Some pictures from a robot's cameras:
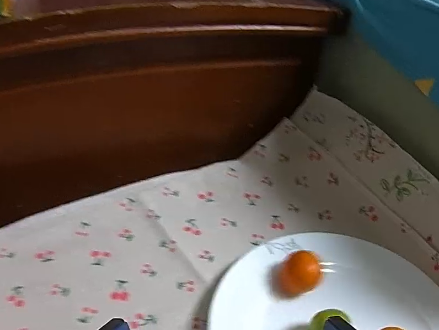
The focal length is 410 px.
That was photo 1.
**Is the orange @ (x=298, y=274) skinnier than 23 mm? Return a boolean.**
False

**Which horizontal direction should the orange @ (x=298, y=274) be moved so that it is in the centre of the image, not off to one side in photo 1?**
left

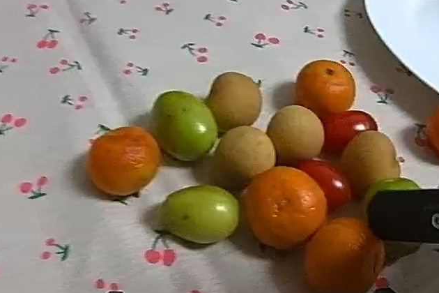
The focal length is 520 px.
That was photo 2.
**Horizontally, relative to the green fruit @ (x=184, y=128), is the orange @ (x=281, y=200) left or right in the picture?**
right

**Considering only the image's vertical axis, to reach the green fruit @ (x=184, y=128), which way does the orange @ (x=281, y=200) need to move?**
up

